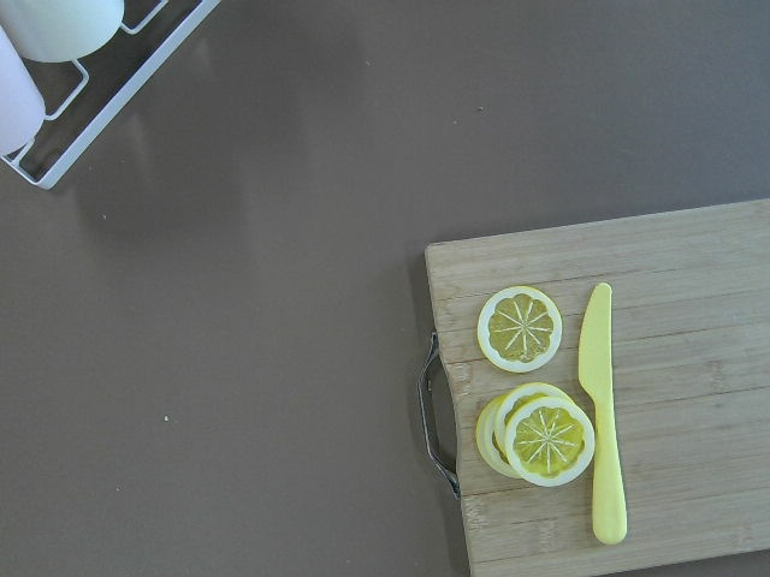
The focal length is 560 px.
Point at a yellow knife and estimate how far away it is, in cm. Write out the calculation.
Location: (599, 414)
Edges: (592, 290), (608, 543)
Span in the image = sqrt((608 - 592)^2 + (543 - 290)^2) = 254 px
Actual span ≈ 16.8 cm
Depth = focal length * actual span / span in the image = 560 * 16.8 / 254 = 37.0 cm
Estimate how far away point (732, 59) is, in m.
0.420
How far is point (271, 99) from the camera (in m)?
0.416
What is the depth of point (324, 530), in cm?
38.9
